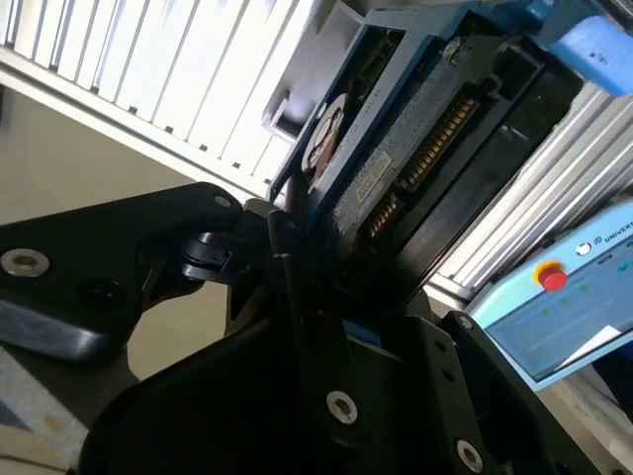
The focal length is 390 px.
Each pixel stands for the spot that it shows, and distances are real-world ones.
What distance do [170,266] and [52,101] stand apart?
1.344 feet

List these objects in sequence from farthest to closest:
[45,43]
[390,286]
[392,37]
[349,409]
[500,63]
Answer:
[45,43] → [392,37] → [390,286] → [500,63] → [349,409]

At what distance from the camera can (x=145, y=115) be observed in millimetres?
414

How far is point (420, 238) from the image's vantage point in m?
0.10

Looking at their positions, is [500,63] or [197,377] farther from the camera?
[500,63]

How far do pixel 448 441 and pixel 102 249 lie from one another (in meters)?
0.07

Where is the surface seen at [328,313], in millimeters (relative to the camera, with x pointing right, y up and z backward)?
(3, -18, -89)

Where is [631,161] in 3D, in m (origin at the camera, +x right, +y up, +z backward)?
(0.367, 0.085, -0.449)

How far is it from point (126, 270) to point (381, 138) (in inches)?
3.32

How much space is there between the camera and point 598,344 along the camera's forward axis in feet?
1.81

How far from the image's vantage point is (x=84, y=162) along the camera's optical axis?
4.035 ft

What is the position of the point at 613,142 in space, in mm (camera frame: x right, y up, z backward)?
(336, 105, -436)

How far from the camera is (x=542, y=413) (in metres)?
0.10

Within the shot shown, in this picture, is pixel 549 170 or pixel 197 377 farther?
pixel 549 170

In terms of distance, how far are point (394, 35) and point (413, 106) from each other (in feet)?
0.18

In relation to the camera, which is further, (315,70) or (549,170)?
(549,170)

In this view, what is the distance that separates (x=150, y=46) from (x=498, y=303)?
496 mm

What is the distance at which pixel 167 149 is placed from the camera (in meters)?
0.43

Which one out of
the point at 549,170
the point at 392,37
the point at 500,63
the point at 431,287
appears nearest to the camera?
the point at 500,63

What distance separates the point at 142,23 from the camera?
14.59 inches

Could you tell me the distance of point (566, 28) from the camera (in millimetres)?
78

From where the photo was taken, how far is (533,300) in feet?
1.65
